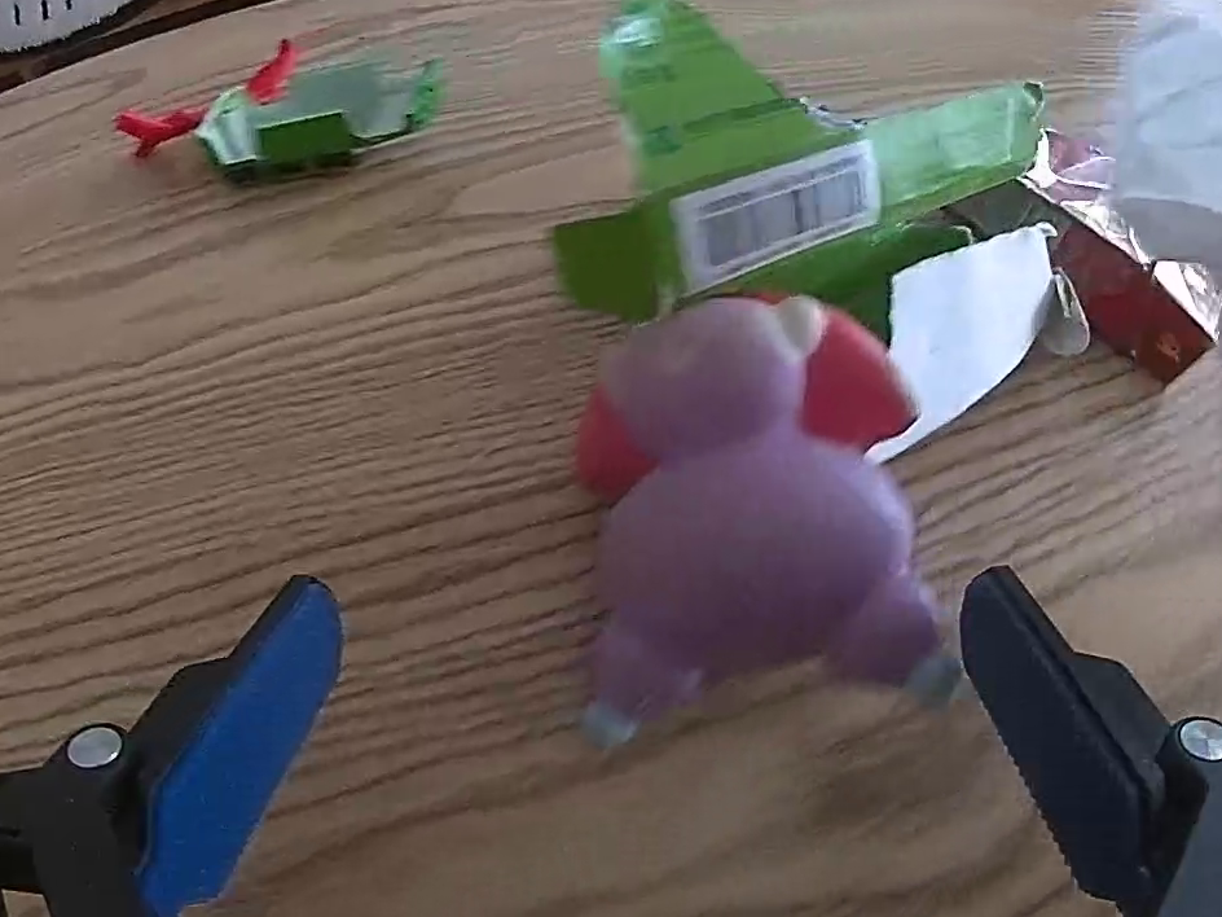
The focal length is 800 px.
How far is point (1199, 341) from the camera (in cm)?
17.6
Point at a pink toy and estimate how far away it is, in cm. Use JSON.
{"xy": [765, 544], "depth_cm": 11.8}
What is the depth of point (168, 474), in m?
0.161
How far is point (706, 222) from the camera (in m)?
0.126
